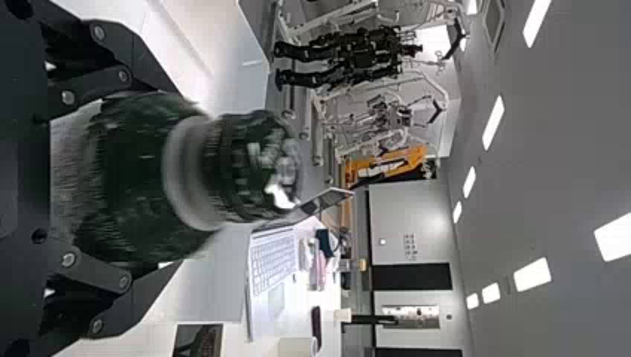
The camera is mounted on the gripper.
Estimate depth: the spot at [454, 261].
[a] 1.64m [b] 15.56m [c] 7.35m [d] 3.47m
[c]
